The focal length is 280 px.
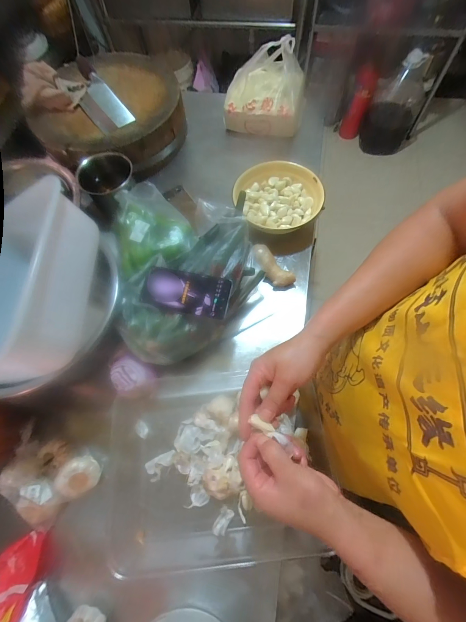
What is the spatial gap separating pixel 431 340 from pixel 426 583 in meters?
0.213

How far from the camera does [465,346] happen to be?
195 mm

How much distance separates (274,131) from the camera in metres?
0.803

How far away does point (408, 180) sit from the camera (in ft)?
5.376

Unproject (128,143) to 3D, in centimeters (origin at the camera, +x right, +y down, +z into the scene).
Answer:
(-25.8, -41.2, 68.1)

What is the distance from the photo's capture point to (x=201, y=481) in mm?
458

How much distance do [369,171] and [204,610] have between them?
2.004m

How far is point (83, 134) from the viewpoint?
0.693m

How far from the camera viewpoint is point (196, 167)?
87.8cm

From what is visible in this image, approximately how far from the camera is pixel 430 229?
0.306 m

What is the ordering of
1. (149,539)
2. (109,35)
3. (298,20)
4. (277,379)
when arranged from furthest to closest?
(109,35) > (298,20) > (149,539) > (277,379)

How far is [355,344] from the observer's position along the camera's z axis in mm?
342

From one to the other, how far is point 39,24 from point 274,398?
248.8cm

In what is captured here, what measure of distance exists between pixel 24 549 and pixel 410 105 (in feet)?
7.450

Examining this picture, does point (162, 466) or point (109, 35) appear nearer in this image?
point (162, 466)

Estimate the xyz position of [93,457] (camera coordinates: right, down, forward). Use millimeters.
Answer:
(-246, 259, 486)

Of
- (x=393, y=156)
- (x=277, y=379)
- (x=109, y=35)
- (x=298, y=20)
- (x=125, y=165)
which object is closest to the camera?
(x=277, y=379)

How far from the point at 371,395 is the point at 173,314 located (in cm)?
32.0

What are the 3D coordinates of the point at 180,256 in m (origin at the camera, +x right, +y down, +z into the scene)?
(-0.111, -0.115, 0.589)

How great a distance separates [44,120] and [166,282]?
626 mm

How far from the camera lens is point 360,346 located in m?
0.331

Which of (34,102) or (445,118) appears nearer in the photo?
(34,102)
